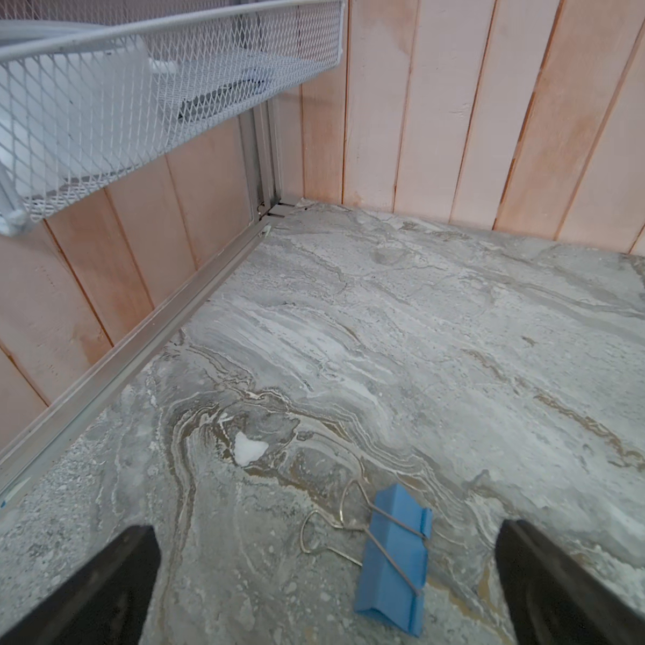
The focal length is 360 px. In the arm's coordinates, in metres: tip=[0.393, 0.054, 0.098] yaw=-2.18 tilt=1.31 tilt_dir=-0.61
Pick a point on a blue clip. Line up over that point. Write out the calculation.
Blue clip: pixel (395, 558)
Going straight down, the gripper lands at: (329, 621)
Gap right in the picture ~ 0.030 m
Gap up in the picture ~ 0.018 m
Picture right, in the arm's axes = (cos(yaw), sin(yaw)) = (cos(-2.18), sin(-2.18)) = (-0.572, -0.820)
Picture up, in the arm's axes = (-sin(yaw), cos(yaw)) = (0.820, -0.572)
Move = gap right * picture right + gap up * picture up = 0.030 * (-0.572, -0.820) + 0.018 * (0.820, -0.572) = (-0.002, -0.035) m
Goal = tip + move = (0.393, 0.054) + (-0.002, -0.035) = (0.391, 0.019) m
Distance to move = sqrt((-0.002)**2 + (-0.035)**2) = 0.035 m
Lined up before moving (within 0.02 m)? 0.035 >= 0.02, so no
